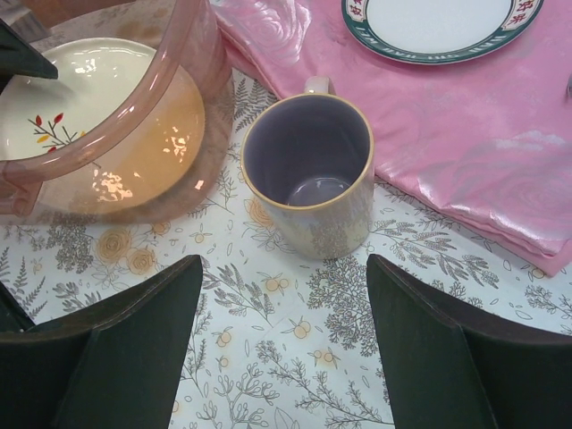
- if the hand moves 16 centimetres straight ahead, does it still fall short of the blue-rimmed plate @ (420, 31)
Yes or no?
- yes
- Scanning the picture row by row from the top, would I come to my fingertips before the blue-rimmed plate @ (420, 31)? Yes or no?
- no
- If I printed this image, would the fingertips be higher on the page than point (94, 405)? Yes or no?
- yes
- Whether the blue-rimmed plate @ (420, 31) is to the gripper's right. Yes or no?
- yes
